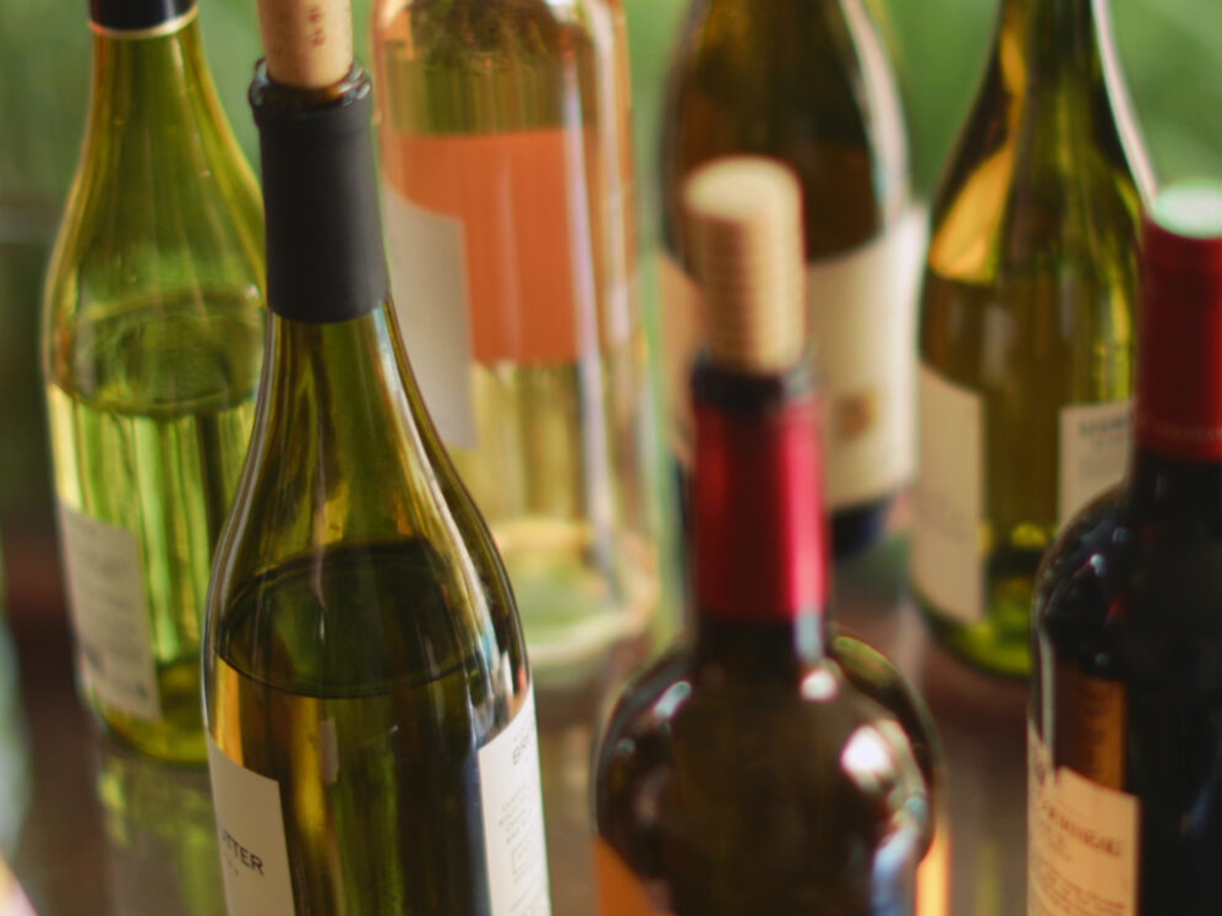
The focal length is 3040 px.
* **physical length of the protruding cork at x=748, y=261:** 44 mm
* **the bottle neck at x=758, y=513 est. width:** 27 mm
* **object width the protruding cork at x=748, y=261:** 22 mm
